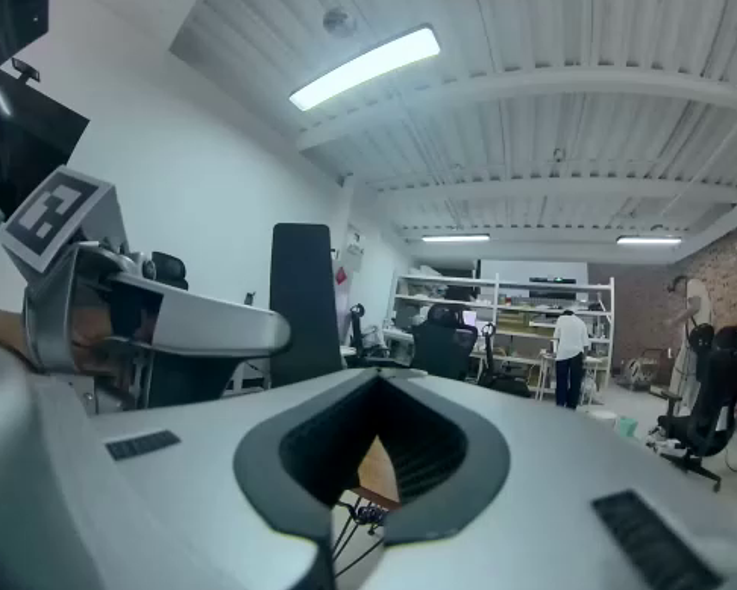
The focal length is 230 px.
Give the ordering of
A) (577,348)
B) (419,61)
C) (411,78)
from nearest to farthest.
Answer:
1. (419,61)
2. (411,78)
3. (577,348)

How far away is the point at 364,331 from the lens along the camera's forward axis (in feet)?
9.67

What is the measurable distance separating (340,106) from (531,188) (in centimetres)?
242.2

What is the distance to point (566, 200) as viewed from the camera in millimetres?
2387

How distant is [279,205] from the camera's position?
2.31 meters

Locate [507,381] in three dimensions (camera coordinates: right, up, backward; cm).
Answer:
(144.4, -96.2, -216.8)

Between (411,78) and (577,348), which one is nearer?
(411,78)

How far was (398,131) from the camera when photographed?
6.509 ft

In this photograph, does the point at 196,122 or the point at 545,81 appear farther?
the point at 196,122

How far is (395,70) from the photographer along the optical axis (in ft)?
4.17

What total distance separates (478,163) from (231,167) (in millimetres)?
2692

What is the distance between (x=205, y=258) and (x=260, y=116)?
63.83 inches

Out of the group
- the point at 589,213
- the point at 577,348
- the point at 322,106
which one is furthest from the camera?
the point at 589,213

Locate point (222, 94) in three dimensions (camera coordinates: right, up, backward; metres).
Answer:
(-1.495, 1.887, -1.503)

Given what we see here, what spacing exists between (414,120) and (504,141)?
957 mm

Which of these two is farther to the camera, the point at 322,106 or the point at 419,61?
the point at 322,106

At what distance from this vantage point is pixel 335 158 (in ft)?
8.76

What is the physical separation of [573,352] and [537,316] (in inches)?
48.49

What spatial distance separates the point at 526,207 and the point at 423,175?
67.59 inches

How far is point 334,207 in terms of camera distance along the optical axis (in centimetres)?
299.5

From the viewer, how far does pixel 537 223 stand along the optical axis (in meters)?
3.25

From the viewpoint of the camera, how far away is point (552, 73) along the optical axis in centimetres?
83.5

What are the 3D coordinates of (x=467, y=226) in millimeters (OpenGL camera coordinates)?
(1925, 1281, -4026)
